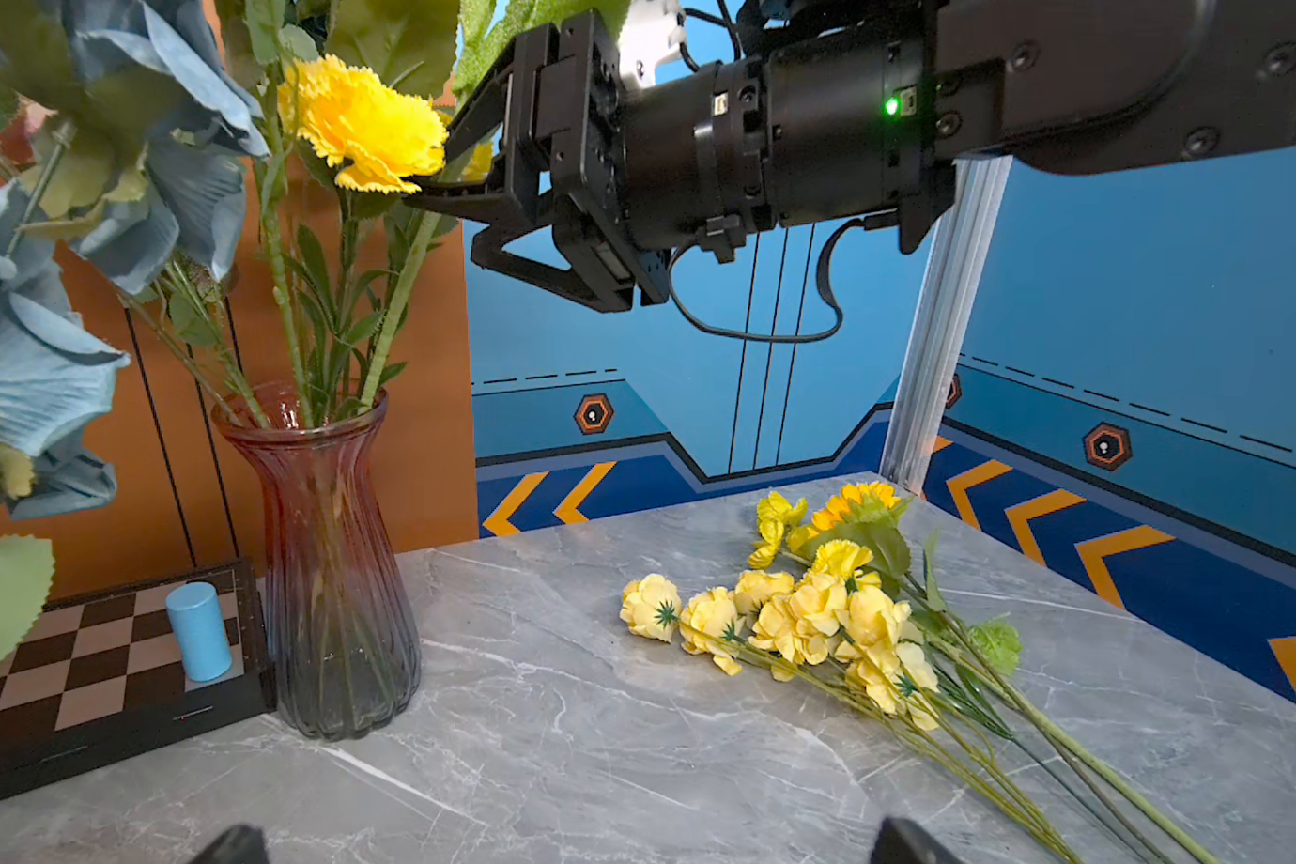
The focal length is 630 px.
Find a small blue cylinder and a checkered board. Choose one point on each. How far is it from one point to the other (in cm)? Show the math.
Small blue cylinder: pixel (194, 612), depth ~ 41.2 cm
Checkered board: pixel (88, 694), depth ~ 41.9 cm
Offset in the image plane ~ 9.2 cm
Depth offset = 41.9 - 41.2 = 0.7 cm
Total distance = sqrt(offset in the image plane**2 + depth offset**2) = sqrt(9.2**2 + 0.7**2) = 9.2 cm
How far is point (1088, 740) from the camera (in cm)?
44.9
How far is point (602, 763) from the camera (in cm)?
42.4
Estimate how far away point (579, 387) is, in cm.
67.2
